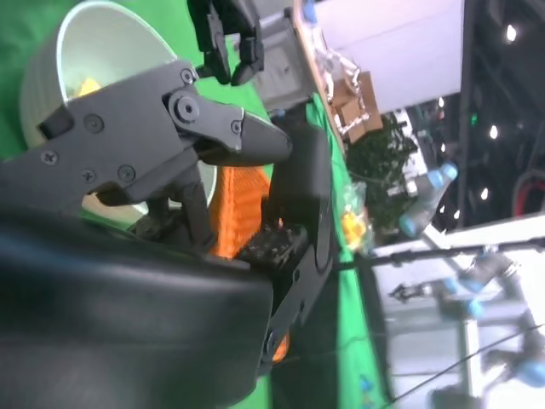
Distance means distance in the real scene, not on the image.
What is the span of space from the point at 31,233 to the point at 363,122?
267.0 cm

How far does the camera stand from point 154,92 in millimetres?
94

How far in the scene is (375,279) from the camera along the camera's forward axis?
4.765 feet

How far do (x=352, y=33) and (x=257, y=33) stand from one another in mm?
2238

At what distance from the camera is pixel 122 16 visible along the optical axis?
293mm

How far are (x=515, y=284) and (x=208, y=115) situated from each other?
1885 millimetres

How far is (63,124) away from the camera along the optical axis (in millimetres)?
83

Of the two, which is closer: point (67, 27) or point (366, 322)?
point (67, 27)

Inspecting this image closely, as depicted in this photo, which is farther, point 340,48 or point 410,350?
point 340,48

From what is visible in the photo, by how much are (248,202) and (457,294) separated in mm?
1222

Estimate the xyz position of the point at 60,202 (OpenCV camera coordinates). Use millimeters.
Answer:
(-54, 0, 81)

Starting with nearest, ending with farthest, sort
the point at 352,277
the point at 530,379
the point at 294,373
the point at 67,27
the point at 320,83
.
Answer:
1. the point at 67,27
2. the point at 294,373
3. the point at 352,277
4. the point at 530,379
5. the point at 320,83

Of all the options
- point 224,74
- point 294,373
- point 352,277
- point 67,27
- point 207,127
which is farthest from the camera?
point 352,277

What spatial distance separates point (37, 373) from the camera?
0.06 metres

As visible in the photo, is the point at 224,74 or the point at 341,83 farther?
the point at 341,83

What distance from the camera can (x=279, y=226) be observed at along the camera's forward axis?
15.0cm

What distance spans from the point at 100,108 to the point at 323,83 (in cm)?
231.9

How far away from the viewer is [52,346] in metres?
0.06

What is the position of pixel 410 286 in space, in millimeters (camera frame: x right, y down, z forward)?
(601, 372, 1477)

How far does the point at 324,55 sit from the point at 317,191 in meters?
2.36

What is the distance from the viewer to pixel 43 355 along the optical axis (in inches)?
2.36

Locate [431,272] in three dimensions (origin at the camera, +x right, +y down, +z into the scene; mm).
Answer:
(714, 317, 1522)

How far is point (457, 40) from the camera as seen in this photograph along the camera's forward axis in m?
2.41
